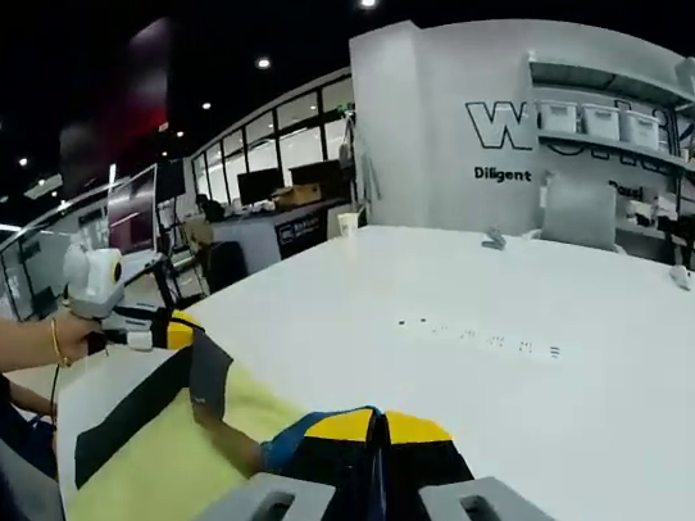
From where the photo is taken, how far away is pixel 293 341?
0.40m

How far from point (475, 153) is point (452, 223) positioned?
29.67 inches

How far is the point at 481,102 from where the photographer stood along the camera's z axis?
197.5cm

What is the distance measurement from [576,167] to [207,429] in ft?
8.94

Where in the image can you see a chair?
(580, 241)

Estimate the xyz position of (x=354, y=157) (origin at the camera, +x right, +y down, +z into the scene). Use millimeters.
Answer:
(54, -991, 2464)

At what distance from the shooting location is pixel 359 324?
0.42 m

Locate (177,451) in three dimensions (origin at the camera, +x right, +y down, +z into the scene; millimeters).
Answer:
(-194, 199, 197)

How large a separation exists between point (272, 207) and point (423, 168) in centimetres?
138.3

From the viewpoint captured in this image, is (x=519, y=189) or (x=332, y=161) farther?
(x=332, y=161)

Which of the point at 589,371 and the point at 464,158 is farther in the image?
the point at 464,158

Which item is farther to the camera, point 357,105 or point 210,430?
point 357,105

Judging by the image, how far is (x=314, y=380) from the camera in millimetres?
307

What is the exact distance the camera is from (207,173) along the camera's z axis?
5740mm

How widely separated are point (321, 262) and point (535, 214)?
87.11 inches

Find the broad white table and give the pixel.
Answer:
(561,390)

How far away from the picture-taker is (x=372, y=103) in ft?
7.71

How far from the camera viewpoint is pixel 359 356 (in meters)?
0.34

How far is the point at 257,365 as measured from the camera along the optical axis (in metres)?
0.35

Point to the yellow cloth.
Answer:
(157, 475)
